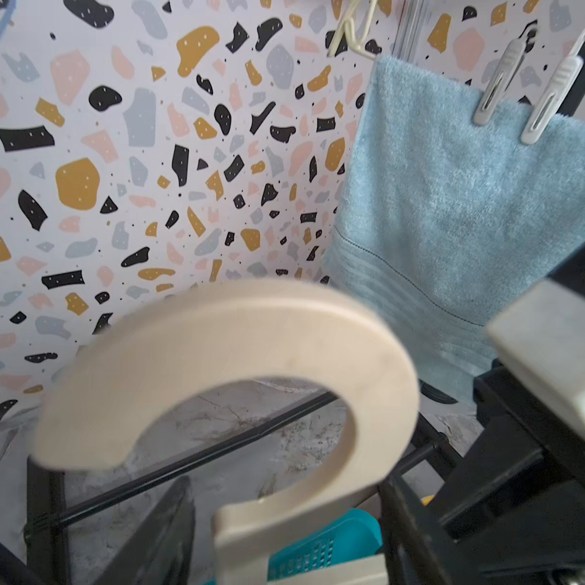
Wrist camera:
wrist frame vert delta from the gripper's centerline to the light-blue towel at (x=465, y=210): up 1.9 centimeters
the light-blue towel sideways distance from gripper: right 17.9 centimeters
end effector to the light-blue towel axial: 26.8 centimeters
